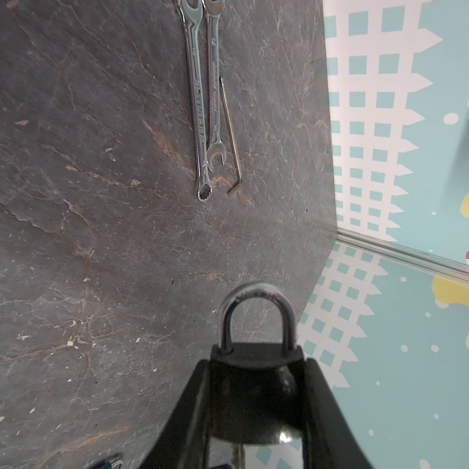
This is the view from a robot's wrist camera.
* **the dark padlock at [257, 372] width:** 3.1 centimeters
